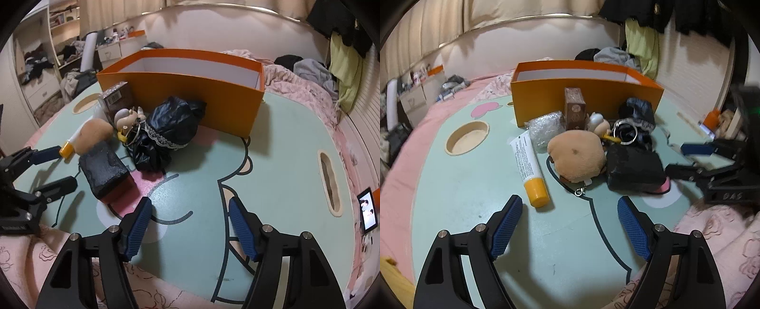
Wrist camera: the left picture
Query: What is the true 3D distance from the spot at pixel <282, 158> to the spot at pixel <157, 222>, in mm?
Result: About 153 millimeters.
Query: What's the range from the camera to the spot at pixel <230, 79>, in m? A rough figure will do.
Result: Roughly 0.22 meters.
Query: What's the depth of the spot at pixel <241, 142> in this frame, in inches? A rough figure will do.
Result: Roughly 6 inches from the viewpoint.
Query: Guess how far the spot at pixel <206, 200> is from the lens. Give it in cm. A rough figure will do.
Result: It's 12 centimeters away.
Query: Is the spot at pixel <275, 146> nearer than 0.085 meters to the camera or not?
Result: no
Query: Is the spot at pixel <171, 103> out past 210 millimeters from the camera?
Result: no
